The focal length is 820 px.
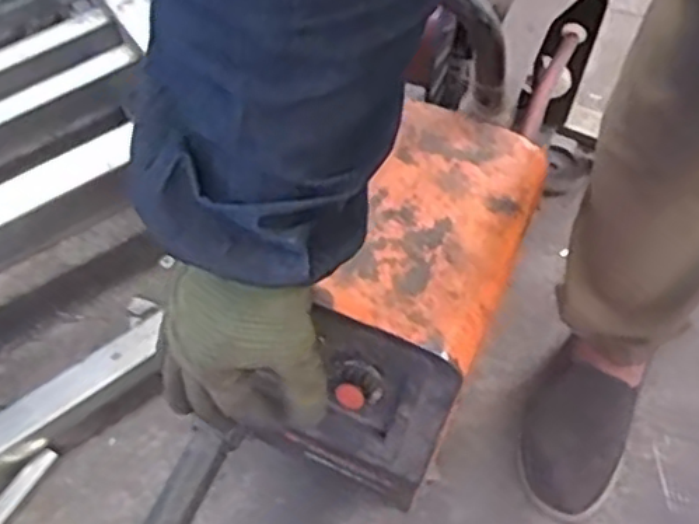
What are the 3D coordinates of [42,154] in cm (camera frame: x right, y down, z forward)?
(-40.2, -14.0, 106.2)

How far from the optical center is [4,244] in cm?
83.4

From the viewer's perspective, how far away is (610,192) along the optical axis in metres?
0.622

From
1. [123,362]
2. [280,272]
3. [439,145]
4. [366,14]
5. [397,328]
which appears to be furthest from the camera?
[123,362]

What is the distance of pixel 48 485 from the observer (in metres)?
0.824

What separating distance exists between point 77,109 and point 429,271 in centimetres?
56.3

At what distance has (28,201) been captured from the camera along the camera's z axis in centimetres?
82.4

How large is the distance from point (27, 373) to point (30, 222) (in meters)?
0.170

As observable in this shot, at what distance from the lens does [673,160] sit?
57.4 centimetres

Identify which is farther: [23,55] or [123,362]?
[23,55]

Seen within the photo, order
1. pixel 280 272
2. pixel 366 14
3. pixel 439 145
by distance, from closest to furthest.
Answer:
pixel 366 14
pixel 280 272
pixel 439 145

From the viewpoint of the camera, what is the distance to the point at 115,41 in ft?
3.124

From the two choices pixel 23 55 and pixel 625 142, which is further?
pixel 23 55

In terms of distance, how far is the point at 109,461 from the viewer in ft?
2.752

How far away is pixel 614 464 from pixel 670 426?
92 millimetres

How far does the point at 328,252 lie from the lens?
441 millimetres

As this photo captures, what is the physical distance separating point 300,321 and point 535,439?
1.392ft

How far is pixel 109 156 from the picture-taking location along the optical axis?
85.7cm

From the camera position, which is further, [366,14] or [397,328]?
[397,328]

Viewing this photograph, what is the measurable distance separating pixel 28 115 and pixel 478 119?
0.534 meters

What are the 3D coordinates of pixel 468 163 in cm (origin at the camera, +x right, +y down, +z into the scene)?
(9.3, -7.7, 64.8)

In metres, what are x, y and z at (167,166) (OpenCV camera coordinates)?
(-0.099, -0.052, 0.444)

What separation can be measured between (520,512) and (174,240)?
20.40 inches
